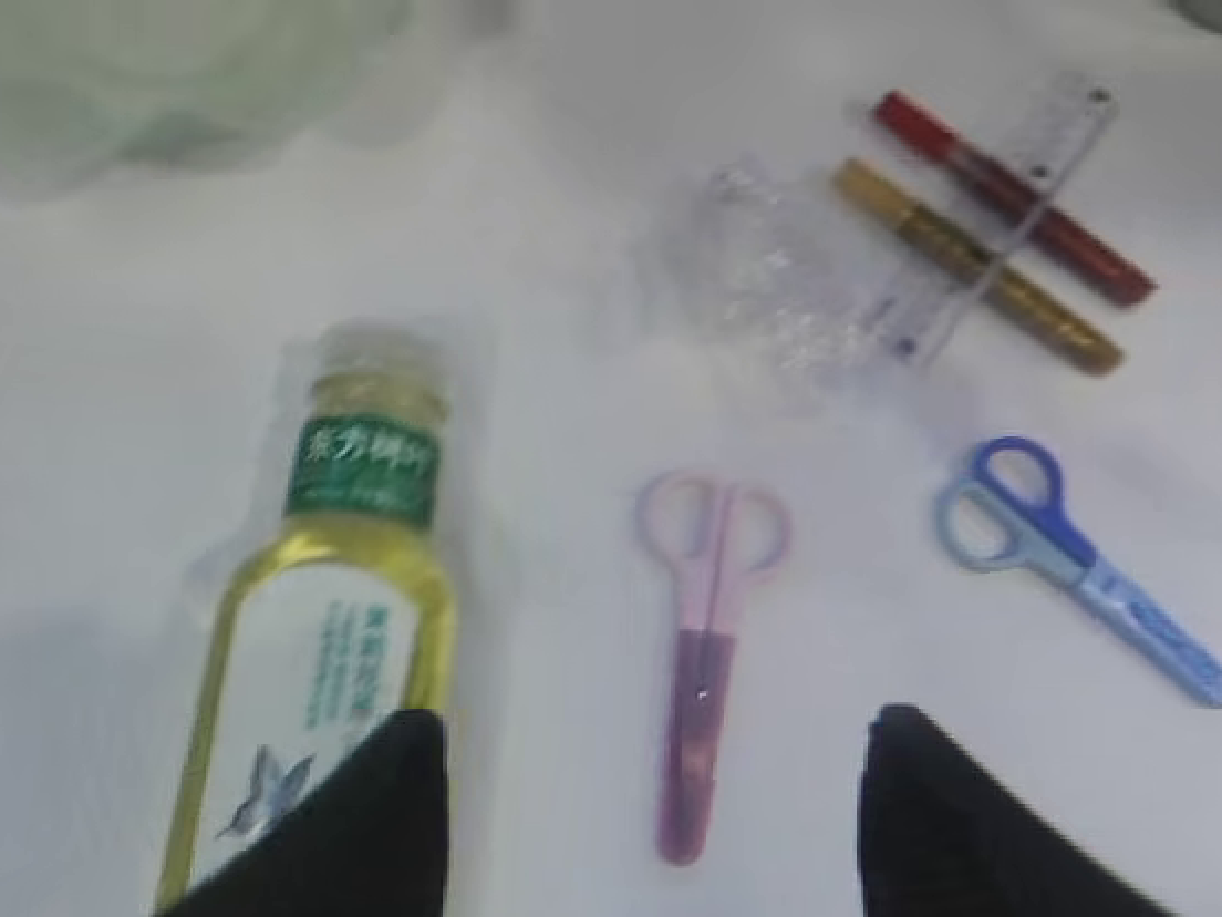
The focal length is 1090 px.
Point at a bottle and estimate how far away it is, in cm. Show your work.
Position in the image: (337, 619)
Edge pixels: (218, 609), (451, 660)
Apparent size = √((451 − 218)² + (660 − 609)²) = 239 px
Real size ≈ 5.9 cm
Depth = focal length × real size ÷ apparent size = 1090 × 5.9 ÷ 239 = 26.9 cm
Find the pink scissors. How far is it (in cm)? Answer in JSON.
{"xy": [702, 641], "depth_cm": 34.7}
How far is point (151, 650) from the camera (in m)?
0.316
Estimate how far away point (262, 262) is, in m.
0.361
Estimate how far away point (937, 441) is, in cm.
39.2
